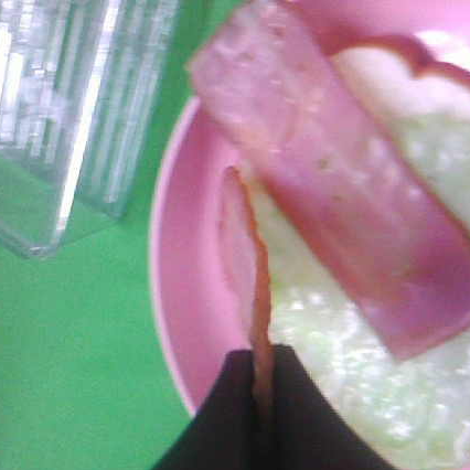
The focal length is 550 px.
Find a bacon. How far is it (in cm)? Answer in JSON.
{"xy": [420, 280], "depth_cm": 16.2}
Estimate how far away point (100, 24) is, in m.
0.244
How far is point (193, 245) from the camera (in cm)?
22.0
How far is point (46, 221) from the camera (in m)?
0.228
